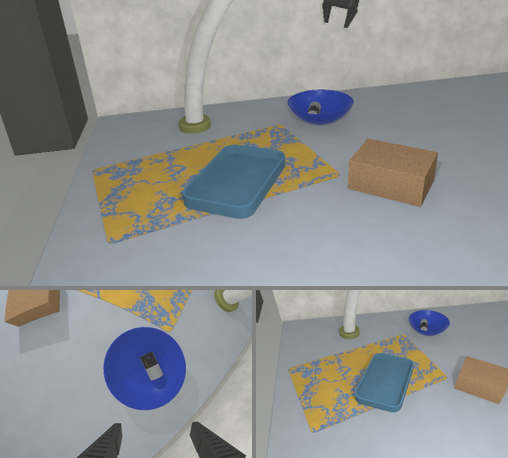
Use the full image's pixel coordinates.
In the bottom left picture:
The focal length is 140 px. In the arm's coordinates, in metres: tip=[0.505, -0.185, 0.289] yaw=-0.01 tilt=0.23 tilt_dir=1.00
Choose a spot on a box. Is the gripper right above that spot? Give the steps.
Box: pixel (33, 298)
Going straight down, the gripper lands at: (135, 385)
Error right in the picture ≈ -0.257 m
Error up in the picture ≈ 0.223 m
Picture right, in the arm's axes = (cos(yaw), sin(yaw)) = (cos(-0.01), sin(-0.01)) = (1.000, -0.010)
Picture up, in the arm's axes = (-sin(yaw), cos(yaw)) = (0.010, 1.000)
Move = error right × picture right + error up × picture up = -0.257 × (1.000, -0.010) + 0.223 × (0.010, 1.000) = (-0.255, 0.226) m
Target = tip + move = (0.505, -0.185) + (-0.255, 0.226) = (0.250, 0.041) m
Length of the move = √((-0.255)² + 0.226²) = 0.341 m
Lined up (within 0.02 m)? 0.341 ≥ 0.02, so no
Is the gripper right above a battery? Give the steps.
Battery: pixel (151, 365)
Going straight down, the gripper lands at: (135, 385)
Error right in the picture ≈ 0.034 m
Error up in the picture ≈ 0.047 m
Picture right, in the arm's axes = (cos(yaw), sin(yaw)) = (cos(-0.01), sin(-0.01)) = (1.000, -0.010)
Picture up, in the arm's axes = (-sin(yaw), cos(yaw)) = (0.010, 1.000)
Move = error right × picture right + error up × picture up = 0.034 × (1.000, -0.010) + 0.047 × (0.010, 1.000) = (0.034, 0.047) m
Target = tip + move = (0.505, -0.185) + (0.034, 0.047) = (0.539, -0.138) m
Length of the move = √(0.034² + 0.047²) = 0.058 m
Lined up (within 0.02 m)? 0.058 ≥ 0.02, so no
